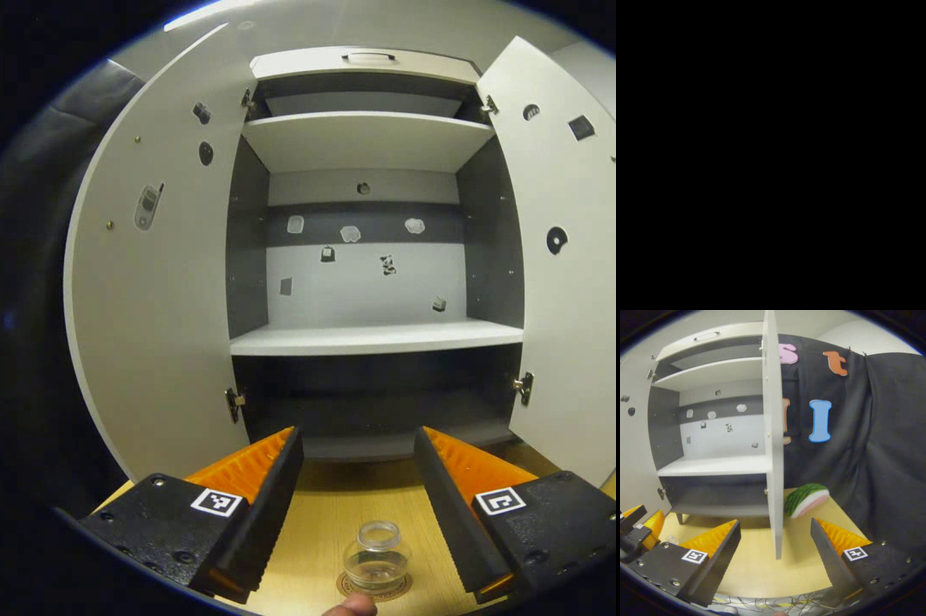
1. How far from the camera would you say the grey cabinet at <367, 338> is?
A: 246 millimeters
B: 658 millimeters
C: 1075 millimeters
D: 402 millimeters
D
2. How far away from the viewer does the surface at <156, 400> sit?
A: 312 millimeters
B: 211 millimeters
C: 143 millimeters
B
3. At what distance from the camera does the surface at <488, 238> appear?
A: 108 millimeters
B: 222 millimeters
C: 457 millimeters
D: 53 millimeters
C
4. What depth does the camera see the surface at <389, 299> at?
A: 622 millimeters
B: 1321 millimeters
A
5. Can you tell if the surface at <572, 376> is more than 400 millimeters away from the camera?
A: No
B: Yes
A
